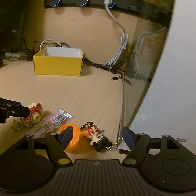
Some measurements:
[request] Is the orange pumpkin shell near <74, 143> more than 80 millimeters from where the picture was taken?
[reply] yes
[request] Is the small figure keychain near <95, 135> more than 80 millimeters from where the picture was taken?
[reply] yes
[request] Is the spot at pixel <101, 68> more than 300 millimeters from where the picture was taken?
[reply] yes
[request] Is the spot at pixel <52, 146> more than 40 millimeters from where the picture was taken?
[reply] yes
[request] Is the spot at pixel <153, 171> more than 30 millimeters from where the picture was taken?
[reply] yes
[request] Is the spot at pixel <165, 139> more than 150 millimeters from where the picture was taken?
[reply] no
